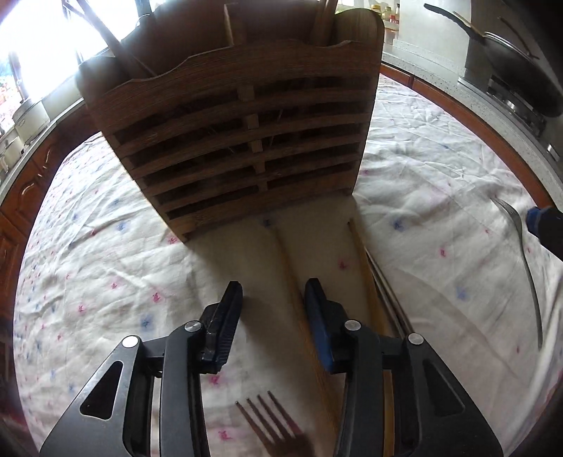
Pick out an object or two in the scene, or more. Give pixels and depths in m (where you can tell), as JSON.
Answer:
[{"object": "wooden utensil holder", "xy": [239, 141], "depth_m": 0.103}, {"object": "bamboo chopstick", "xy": [294, 281], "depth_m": 0.128}, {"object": "tablecloth", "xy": [106, 281], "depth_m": 0.135}, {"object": "fork", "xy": [290, 446]}]

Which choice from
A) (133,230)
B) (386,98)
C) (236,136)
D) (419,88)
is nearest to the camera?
(236,136)

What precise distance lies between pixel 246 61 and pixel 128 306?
16.3cm

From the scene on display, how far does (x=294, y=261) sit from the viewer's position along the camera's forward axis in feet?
0.443

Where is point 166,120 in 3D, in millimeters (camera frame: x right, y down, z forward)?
(-47, -50, 81)

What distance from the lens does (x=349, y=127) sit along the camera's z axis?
0.374 feet

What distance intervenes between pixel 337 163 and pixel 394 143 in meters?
0.125

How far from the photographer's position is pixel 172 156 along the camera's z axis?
0.097m

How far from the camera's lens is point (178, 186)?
11.3 cm

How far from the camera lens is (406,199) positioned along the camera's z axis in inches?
6.10

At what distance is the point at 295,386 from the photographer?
9.3cm

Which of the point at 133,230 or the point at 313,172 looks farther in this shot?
the point at 133,230

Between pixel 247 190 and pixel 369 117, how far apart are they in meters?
0.090

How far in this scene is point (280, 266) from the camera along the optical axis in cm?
13.4

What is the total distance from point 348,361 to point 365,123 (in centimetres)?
12.6

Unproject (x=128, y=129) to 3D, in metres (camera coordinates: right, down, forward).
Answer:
(-0.065, -0.046, 0.076)

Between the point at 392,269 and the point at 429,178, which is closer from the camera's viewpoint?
the point at 392,269

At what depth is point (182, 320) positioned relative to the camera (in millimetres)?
118
